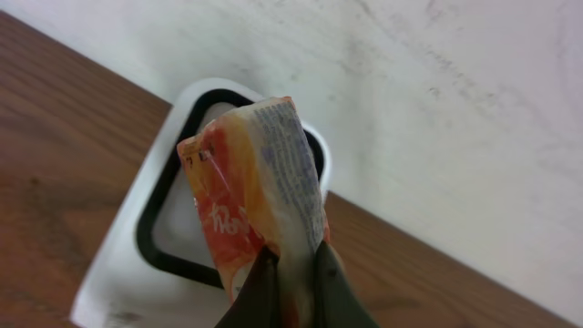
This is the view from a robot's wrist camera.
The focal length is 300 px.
Please tell me whether the surface at <65, 45> or the surface at <306, 281> is farther from the camera. the surface at <65, 45>
Please tell me whether the surface at <375, 45> or the surface at <459, 195> is farther from the camera. the surface at <459, 195>
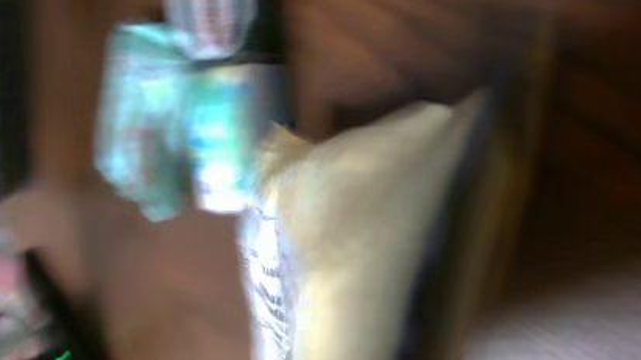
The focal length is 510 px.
Please tell me whether the surface at <10, 178> or the surface at <590, 250> is farther from the camera. the surface at <10, 178>
Please tell me whether the surface at <67, 25> or the surface at <164, 92> is farther from the camera. the surface at <67, 25>
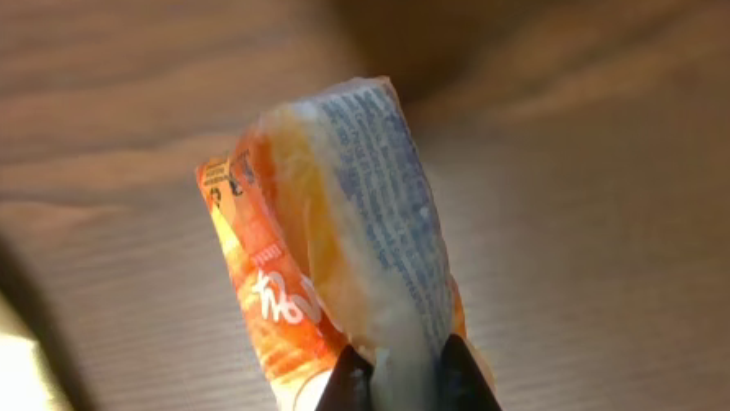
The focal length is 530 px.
Please tell me whether the surface at <169, 249> or the surface at <475, 102> is farther from the camera. the surface at <169, 249>
Please tell me whether the surface at <128, 249> or the surface at <650, 107> is farther from the camera. the surface at <128, 249>
